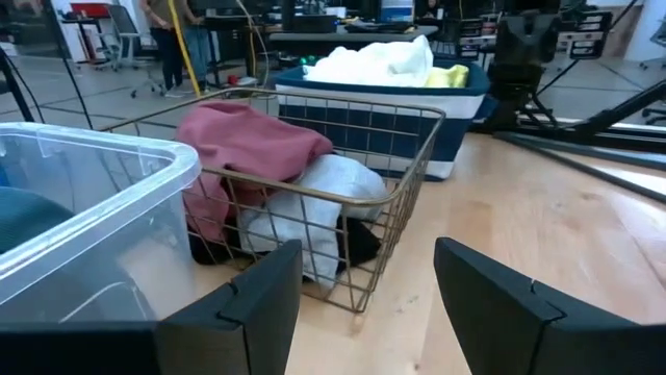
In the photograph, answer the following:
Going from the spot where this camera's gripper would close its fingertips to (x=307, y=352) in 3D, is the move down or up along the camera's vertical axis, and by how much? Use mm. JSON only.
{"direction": "down", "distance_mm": 96}

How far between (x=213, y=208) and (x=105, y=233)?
0.16 m

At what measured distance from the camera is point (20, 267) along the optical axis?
0.337 ft

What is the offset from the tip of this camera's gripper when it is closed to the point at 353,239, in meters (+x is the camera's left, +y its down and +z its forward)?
(-0.007, 0.028, 0.222)

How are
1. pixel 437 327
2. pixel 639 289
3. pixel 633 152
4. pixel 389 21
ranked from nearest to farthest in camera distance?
pixel 437 327 → pixel 639 289 → pixel 633 152 → pixel 389 21

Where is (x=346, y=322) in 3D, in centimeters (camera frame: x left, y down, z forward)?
(-0.8, 10.3, 26.4)

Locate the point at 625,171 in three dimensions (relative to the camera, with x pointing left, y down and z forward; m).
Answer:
(-0.438, -0.030, 0.502)

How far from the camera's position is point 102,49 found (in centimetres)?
452.2

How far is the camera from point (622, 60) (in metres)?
4.82

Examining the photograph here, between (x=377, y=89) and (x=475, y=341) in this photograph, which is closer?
(x=475, y=341)

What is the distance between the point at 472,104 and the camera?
0.40 metres

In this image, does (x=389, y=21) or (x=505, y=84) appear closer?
(x=505, y=84)

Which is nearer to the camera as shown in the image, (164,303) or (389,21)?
(164,303)

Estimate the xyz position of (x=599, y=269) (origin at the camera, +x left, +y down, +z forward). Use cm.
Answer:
(-24.9, 7.4, 31.4)

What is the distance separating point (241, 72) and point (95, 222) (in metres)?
5.04

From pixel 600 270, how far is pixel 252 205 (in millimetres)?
328

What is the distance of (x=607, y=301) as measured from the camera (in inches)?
11.00

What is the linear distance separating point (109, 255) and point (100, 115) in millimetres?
4243

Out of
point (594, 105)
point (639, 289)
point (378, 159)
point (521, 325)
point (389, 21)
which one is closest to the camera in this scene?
point (521, 325)

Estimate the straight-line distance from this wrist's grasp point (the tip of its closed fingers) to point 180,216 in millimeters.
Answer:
134

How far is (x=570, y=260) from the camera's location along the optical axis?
32.5 cm

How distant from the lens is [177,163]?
6.97 inches

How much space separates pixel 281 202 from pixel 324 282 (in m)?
0.08

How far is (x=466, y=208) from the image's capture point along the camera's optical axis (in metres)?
0.41

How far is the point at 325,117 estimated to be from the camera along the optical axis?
1.493 ft

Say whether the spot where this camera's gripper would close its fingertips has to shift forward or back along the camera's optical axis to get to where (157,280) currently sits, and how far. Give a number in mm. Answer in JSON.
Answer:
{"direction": "forward", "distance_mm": 79}

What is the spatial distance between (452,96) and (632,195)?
28.1cm
